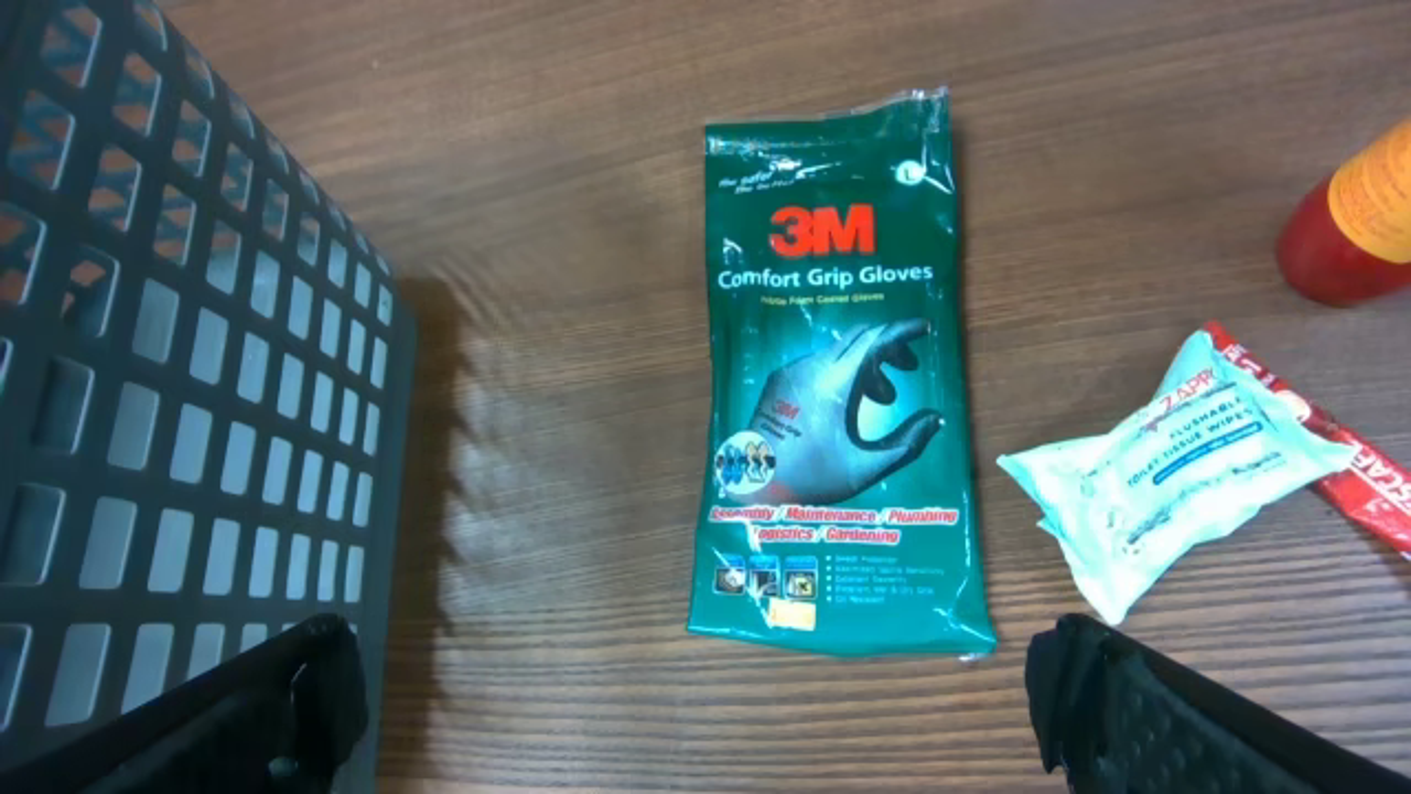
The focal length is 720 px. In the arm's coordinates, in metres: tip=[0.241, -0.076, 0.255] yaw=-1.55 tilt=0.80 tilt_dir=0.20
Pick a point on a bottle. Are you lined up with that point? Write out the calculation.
Bottle: at (1345, 241)
Going straight down, the gripper lands at: (803, 648)
Error right in the picture ≈ 0.244 m
Error up in the picture ≈ 0.170 m
Picture right, in the arm's axes = (cos(yaw), sin(yaw)) = (cos(-1.55), sin(-1.55)) = (0.021, -1.000)
Picture up, in the arm's axes = (-sin(yaw), cos(yaw)) = (1.000, 0.021)
Move = error right × picture right + error up × picture up = 0.244 × (0.021, -1.000) + 0.170 × (1.000, 0.021) = (0.175, -0.240) m
New position = tip + move = (0.241, -0.076) + (0.175, -0.240) = (0.416, -0.316) m
Length of the move = √(0.175² + (-0.240)²) = 0.297 m
Lined up (within 0.02 m)? 0.297 ≥ 0.02, so no
